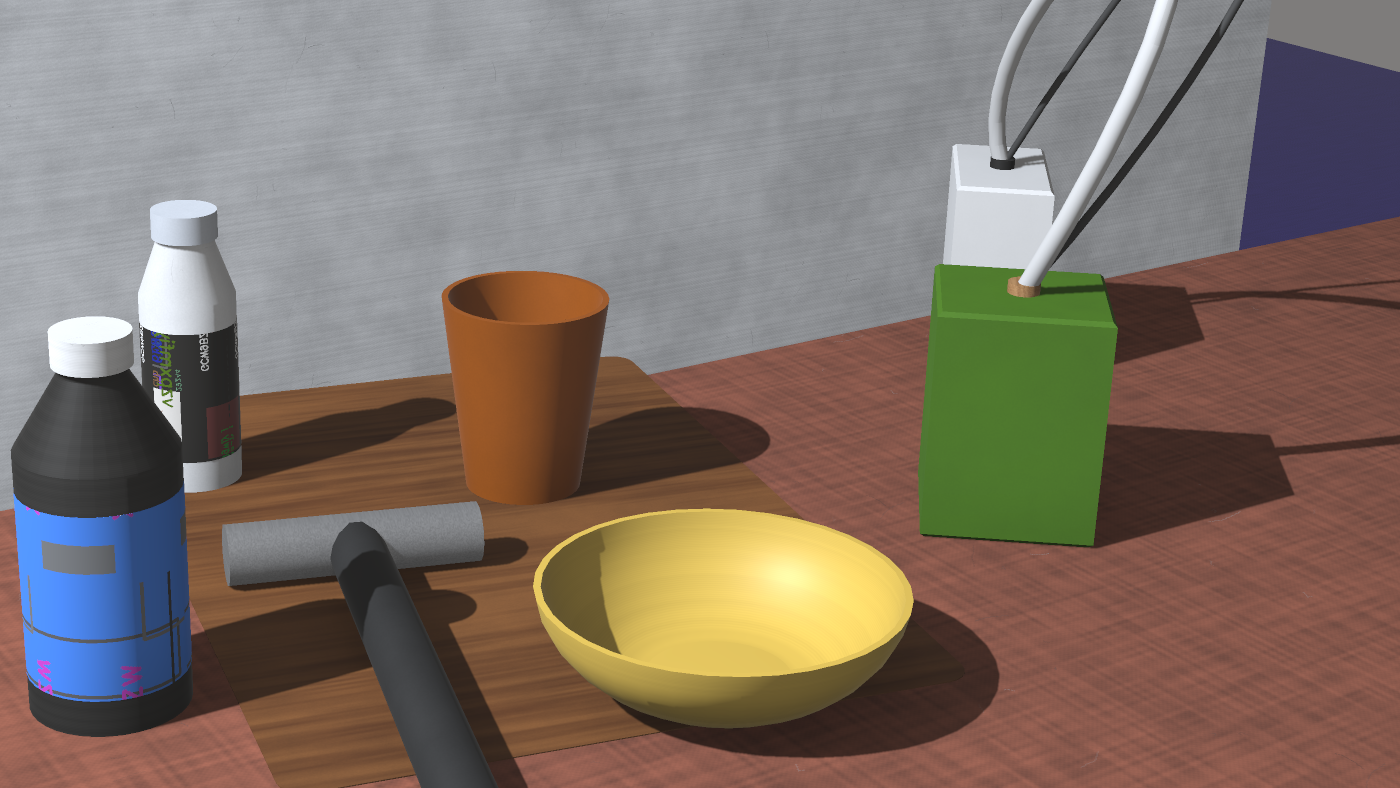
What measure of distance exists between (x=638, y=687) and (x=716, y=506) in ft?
0.800

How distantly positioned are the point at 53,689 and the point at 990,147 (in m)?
0.613

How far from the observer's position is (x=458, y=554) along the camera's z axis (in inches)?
39.42

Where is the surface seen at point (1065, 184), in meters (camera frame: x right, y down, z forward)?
(0.303, -0.174, 1.897)

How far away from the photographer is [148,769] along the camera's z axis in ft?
2.759

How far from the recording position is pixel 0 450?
1.417 m

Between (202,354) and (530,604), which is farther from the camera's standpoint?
(202,354)

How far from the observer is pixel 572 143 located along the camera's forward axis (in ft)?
5.231

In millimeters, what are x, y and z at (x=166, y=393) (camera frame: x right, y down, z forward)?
(-246, 0, 1055)

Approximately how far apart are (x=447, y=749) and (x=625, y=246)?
87.0 centimetres

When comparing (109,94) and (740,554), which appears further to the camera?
(109,94)

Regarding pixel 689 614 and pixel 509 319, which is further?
pixel 509 319

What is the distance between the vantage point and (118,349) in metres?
0.829

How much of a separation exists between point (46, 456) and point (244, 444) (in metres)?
0.303

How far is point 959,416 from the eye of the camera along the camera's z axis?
1037mm

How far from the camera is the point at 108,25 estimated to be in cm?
137.0

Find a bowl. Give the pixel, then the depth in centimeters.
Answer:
[722,614], 95.9 centimeters

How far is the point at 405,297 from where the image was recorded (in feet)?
5.100
